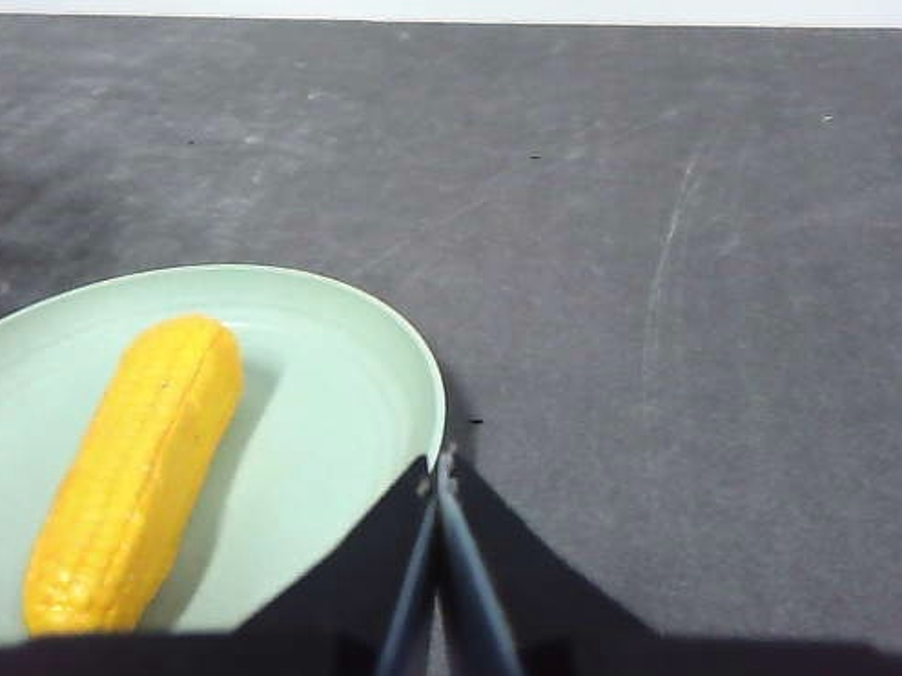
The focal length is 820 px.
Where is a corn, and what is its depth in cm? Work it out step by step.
Location: (139, 472)
Endpoints: (76, 455), (192, 507)
Size in the image = √((192 - 76)² + (507 - 455)²) = 127 px
Actual size ≈ 3.9 cm
Distance = focal length × actual size / size in the image = 820 × 3.9 / 127 = 25.2 cm
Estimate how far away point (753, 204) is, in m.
0.452
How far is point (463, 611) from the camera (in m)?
0.101
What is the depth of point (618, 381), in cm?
33.4
